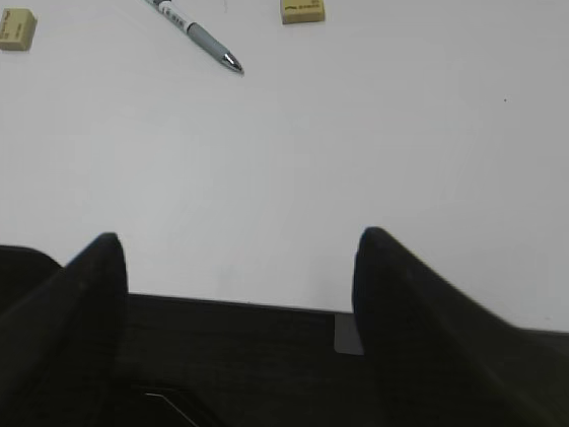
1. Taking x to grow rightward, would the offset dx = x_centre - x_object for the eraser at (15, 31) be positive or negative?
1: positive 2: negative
1
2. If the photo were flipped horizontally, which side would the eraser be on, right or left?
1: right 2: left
1
